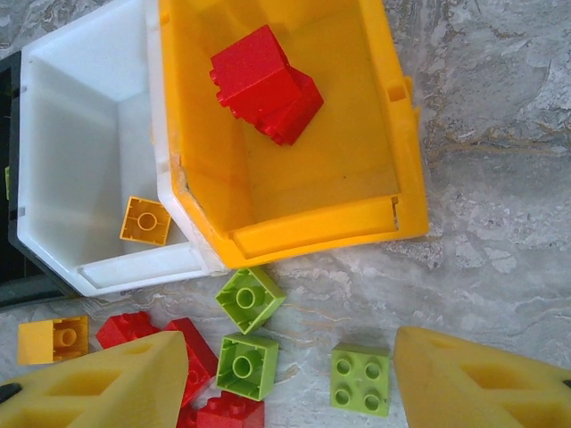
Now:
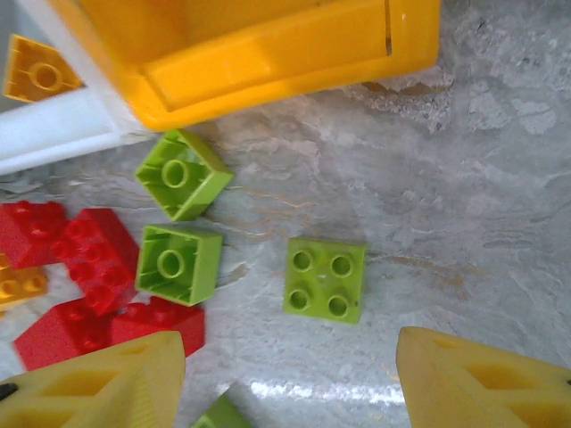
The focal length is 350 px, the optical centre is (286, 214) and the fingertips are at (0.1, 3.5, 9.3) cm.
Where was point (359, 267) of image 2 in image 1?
[386, 371]
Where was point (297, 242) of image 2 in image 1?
[338, 352]
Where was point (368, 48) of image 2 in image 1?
[383, 225]
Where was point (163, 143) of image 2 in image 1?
[236, 275]
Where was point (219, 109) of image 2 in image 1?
[281, 258]
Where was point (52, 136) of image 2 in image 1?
[156, 271]
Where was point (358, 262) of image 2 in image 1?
[384, 368]
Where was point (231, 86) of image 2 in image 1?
[291, 244]
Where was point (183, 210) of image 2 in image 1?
[252, 326]
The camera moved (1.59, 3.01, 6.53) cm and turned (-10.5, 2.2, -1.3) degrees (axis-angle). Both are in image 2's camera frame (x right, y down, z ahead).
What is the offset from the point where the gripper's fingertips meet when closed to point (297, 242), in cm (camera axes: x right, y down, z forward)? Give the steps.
Same point in image 1: (338, 352)
Lens distortion: small
Without the rotation = (338, 352) rotated by (10.5, -2.2, 1.3) degrees = (320, 283)
Disparity in y = 283 - 242 = 41 px
Pixels from centre = 283 - 214 = 69 px
Depth = (focal length · move down - pixels from centre · move ahead) / disparity = (350 · 3.01 - 69 · 6.53) / 41 = (1053.5 - 450.57) / 41 = 602.93 / 41 = 14.7 cm
Right of the camera = (x - centre x) · depth / focal length = (297 - 286) · 14.7 / 350 = 0.5 cm
Down from the camera = (y - centre y) · depth / focal length = (242 - 214) · 14.7 / 350 = 1.2 cm
Offset = (right, down, depth) - fingertips = (0.5, 1.2, 14.7) - (0.1, 3.5, 9.3) = (0.4, -2.3, 5.4) cm
Between the fingers? no
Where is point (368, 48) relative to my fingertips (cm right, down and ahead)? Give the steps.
Same point in image 1: (383, 225)
Lens distortion: small
Without the rotation = (383, 225) rotated by (10.5, -2.2, 1.3) degrees = (370, 163)
Disparity in y = 163 - 48 = 115 px
Pixels from centre = 163 - 214 = -51 px
Depth = (focal length · move down - pixels from centre · move ahead) / disparity = (350 · 3.01 - (-51) · 6.53) / 115 = (1053.5 - (-333.03)) / 115 = 1386.53 / 115 = 12.1 cm
Right of the camera = (x - centre x) · depth / focal length = (368 - 286) · 12.1 / 350 = 2.8 cm
Down from the camera = (y - centre y) · depth / focal length = (48 - 214) · 12.1 / 350 = -5.7 cm
Offset = (right, down, depth) - fingertips = (2.8, -5.7, 12.1) - (0.1, 3.5, 9.3) = (2.7, -9.2, 2.8) cm
Between the fingers? no
